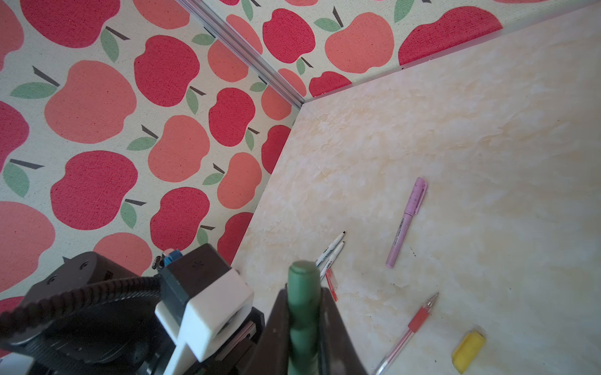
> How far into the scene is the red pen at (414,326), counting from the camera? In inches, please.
Roughly 10.5 in from the viewpoint.
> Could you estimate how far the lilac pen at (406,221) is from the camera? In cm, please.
Depth: 32.1 cm.
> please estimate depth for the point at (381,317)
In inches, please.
It's 12.0 in away.
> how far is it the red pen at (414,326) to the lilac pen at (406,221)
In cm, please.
It's about 12.6 cm.
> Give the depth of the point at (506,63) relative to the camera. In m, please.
About 0.311 m from the camera.
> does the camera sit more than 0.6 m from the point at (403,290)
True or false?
false
